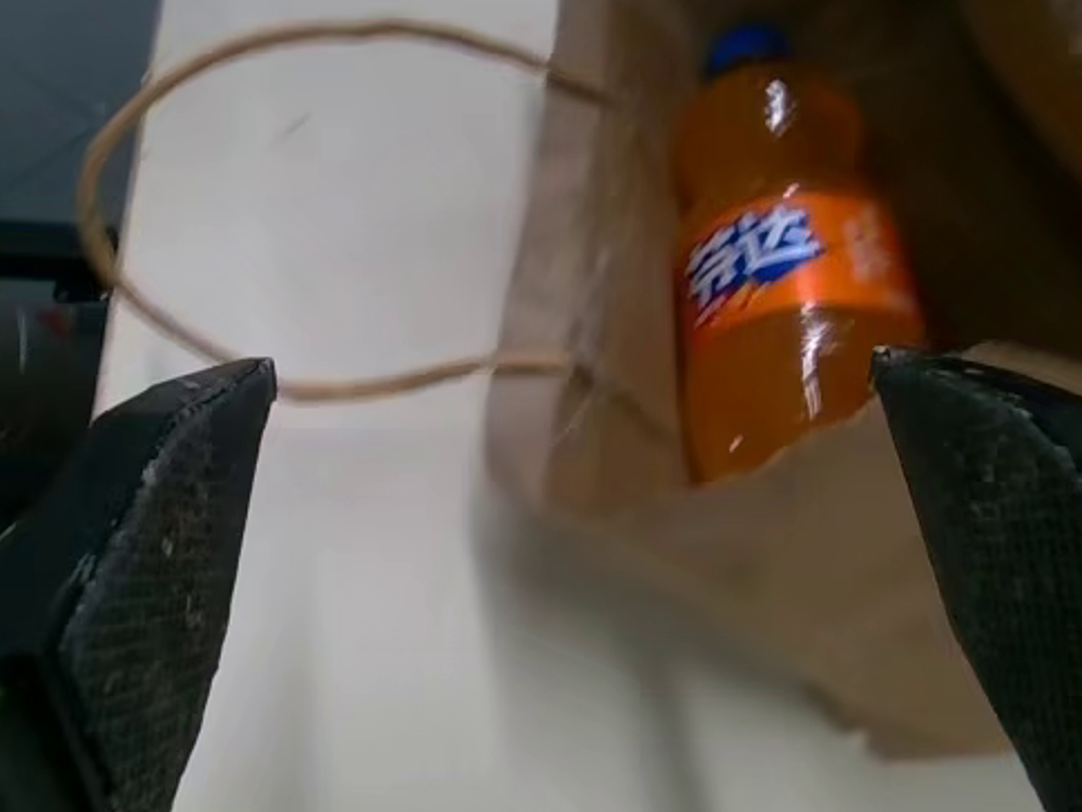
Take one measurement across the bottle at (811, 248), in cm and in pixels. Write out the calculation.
True span ≈ 5.5 cm
Edge pixels: (680, 256), (898, 244)
Apparent span = √((898 − 680)² + (256 − 244)²) = 218 px
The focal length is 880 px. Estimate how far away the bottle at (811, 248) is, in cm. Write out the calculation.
Depth = focal length × true span ÷ apparent span = 880 × 5.5 ÷ 218 = 22.2 cm
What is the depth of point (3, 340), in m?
0.401
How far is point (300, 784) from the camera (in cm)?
17.0
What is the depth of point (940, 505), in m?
0.089
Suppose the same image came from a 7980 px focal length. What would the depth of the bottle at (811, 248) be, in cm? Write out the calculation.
Depth = focal length × true span ÷ apparent span = 7980 × 5.5 ÷ 218 = 201.3 cm
